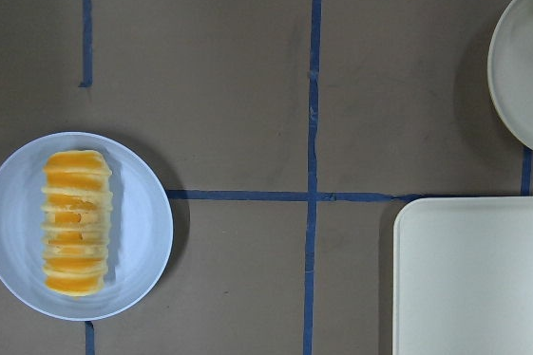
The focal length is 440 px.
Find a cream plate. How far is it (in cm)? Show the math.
Position in the image: (142, 218)
Opposite edges: (77, 132), (77, 320)
Size in pixels = 320 - 132 = 188 px
Actual size: about 20.2 cm
Depth = focal length * actual size / size in pixels = 440 * 20.2 / 188 = 47.3 cm
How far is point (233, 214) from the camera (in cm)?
49.0
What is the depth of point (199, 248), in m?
0.494
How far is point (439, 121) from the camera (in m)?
0.483
